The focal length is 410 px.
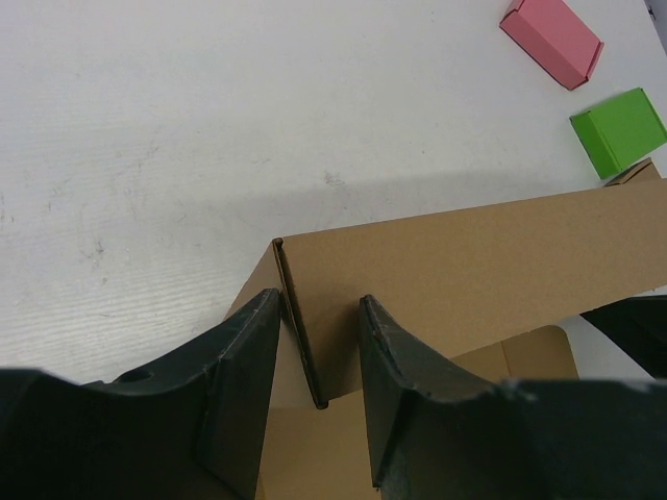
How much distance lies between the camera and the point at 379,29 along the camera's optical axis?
42.7 cm

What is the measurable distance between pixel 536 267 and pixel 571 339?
0.305m

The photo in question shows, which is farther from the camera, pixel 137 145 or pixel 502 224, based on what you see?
pixel 137 145

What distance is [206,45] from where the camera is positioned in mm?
352

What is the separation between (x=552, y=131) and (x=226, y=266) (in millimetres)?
423

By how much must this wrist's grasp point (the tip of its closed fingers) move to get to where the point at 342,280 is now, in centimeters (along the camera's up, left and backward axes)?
(0.7, -0.9, -0.9)

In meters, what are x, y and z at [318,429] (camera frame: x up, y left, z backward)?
(-0.137, 0.010, -0.319)

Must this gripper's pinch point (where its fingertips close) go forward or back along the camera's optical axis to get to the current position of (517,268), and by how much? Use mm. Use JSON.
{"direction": "forward", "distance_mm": 37}

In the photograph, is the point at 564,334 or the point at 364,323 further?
the point at 564,334

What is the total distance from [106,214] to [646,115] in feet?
2.104

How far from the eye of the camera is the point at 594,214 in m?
0.216

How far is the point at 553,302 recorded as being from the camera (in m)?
0.188

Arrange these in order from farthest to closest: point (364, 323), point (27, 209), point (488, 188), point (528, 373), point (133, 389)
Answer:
point (488, 188)
point (528, 373)
point (27, 209)
point (364, 323)
point (133, 389)

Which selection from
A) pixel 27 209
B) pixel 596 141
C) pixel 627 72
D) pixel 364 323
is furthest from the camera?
pixel 627 72

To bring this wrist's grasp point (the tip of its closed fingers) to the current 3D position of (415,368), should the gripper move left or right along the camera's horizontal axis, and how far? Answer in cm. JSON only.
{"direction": "right", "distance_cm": 2.2}

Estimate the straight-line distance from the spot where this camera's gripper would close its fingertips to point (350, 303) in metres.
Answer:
0.014

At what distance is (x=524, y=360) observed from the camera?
0.402 m

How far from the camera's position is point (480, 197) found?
0.429 meters

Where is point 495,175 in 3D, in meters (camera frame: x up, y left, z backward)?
(0.086, -0.179, -0.444)

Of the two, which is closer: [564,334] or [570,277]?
[570,277]

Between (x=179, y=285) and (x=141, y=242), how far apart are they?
4.2 centimetres

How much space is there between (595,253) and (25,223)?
0.349 metres

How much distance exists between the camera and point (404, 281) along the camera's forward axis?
16.6 cm

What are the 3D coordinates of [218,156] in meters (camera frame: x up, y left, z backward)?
(0.080, 0.092, -0.334)

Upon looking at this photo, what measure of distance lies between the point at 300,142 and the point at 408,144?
113 millimetres

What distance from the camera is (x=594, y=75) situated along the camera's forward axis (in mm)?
551

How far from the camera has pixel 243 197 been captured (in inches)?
13.19
